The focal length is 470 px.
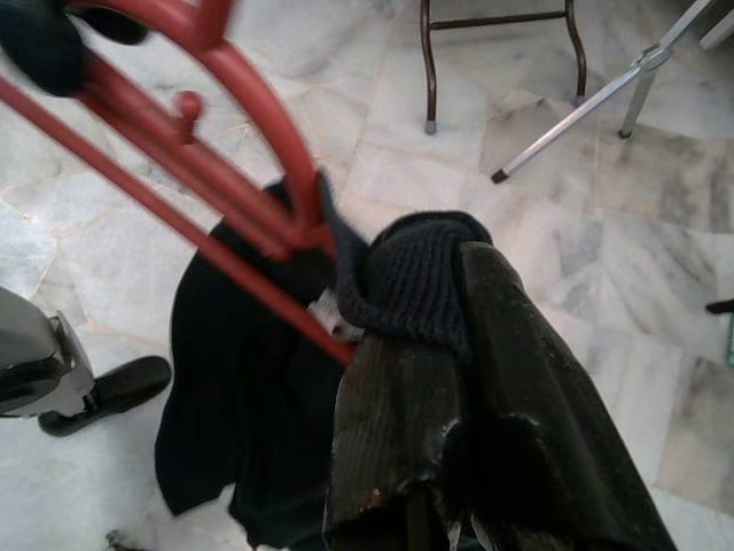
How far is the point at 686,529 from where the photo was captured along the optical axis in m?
0.785

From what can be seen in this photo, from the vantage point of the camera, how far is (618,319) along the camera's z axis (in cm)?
89.8

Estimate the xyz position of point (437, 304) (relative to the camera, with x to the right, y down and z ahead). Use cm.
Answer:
(1.0, 0.5, 6.7)

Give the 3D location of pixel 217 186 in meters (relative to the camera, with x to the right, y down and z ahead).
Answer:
(-0.042, -0.023, 0.125)

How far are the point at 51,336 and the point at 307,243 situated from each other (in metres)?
0.410

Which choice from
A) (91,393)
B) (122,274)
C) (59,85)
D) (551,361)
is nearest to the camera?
(551,361)

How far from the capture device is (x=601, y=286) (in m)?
0.918

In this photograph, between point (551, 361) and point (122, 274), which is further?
point (122, 274)

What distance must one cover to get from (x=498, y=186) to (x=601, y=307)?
31.4cm

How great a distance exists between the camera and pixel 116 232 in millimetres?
779

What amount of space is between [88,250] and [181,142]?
761 mm

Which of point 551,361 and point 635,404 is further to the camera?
point 635,404

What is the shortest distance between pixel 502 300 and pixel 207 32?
7.8 cm

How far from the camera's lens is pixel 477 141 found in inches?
38.91

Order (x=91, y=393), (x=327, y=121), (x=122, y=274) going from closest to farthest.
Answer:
(x=91, y=393), (x=122, y=274), (x=327, y=121)

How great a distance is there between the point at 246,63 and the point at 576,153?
1.077 meters

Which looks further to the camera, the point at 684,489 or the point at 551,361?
the point at 684,489

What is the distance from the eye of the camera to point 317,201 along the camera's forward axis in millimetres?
115

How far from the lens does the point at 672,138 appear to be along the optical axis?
1.116m

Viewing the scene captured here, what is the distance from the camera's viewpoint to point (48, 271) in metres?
0.736

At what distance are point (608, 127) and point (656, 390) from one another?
605 millimetres

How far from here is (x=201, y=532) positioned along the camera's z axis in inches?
25.34

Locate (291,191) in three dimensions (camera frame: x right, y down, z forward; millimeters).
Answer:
(-20, -20, 117)
